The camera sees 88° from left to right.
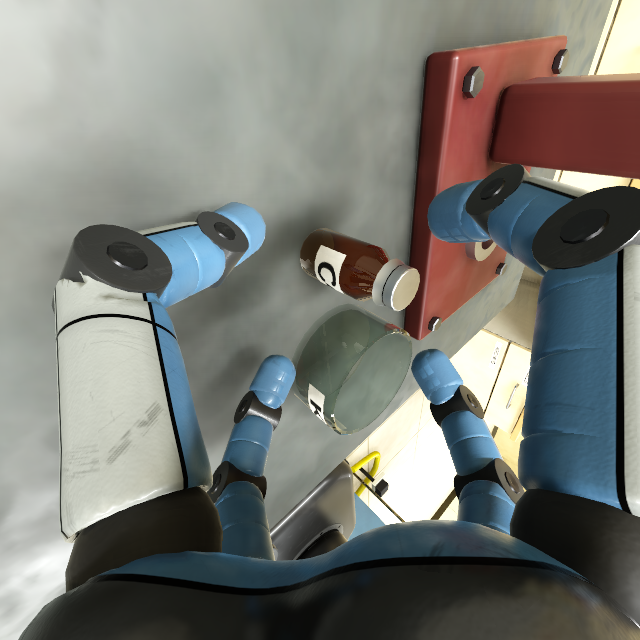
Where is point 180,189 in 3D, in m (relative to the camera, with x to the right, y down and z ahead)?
(-0.053, -0.049, 0.124)

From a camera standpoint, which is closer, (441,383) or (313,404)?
(441,383)

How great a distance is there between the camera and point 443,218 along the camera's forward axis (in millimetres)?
102

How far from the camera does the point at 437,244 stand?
23.4 cm

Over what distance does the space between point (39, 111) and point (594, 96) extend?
24.5cm

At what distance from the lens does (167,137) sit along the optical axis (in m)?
0.114

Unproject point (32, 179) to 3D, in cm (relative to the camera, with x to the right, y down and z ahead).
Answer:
(-8.4, -4.1, 9.6)

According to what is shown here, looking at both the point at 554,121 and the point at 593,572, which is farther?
the point at 554,121

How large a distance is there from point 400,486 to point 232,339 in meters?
4.606

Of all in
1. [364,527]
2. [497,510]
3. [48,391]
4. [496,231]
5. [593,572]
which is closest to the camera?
[593,572]

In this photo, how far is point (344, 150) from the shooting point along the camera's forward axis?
168mm

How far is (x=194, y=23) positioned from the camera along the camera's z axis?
4.17 inches

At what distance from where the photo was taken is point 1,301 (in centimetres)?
10.3

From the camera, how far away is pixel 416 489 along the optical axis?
483.5 centimetres

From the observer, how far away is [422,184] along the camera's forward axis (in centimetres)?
21.3

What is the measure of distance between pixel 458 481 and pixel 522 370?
171.3cm

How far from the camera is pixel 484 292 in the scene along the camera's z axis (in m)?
0.406

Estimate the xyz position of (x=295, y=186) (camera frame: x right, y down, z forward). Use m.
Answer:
(-0.012, -0.064, 0.157)

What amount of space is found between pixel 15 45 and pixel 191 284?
0.253 feet

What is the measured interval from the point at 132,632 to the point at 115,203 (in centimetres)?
11.9

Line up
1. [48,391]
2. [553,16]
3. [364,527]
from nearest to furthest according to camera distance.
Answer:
1. [48,391]
2. [553,16]
3. [364,527]

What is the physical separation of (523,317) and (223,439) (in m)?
1.837

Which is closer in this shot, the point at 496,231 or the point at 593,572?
the point at 593,572
